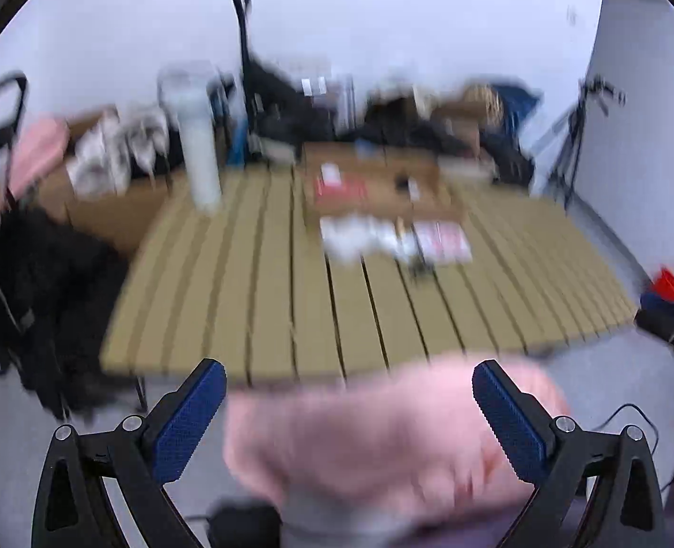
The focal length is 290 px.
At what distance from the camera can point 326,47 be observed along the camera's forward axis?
33.83 inches

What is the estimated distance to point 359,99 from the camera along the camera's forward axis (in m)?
1.019

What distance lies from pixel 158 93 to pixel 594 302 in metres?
1.564

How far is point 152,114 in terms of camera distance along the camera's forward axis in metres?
0.615

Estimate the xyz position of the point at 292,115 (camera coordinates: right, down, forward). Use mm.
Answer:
(-135, -468, 769)

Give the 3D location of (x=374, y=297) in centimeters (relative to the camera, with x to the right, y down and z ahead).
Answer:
(5.6, 3.4, 43.0)

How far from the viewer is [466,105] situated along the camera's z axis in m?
0.708

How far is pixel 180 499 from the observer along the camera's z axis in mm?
541

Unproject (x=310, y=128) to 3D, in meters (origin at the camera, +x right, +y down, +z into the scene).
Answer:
(-0.077, -0.407, 0.749)

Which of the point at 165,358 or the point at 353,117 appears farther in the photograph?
the point at 353,117

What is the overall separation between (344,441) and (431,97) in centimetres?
113.7

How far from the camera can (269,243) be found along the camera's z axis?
0.492 metres

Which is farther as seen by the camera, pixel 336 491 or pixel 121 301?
pixel 121 301

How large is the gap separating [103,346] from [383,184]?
2.528ft

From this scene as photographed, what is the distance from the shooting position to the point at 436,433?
20.2 cm

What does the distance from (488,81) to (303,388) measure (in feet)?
4.310

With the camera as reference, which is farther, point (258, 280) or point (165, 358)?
point (258, 280)

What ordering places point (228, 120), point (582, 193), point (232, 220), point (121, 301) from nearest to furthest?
point (121, 301) < point (232, 220) < point (228, 120) < point (582, 193)

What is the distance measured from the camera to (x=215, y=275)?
0.431m

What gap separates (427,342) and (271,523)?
30.7 centimetres

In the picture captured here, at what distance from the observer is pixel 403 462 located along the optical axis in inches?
7.93

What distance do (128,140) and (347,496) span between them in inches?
32.75

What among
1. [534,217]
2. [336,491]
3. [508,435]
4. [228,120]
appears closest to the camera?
[508,435]
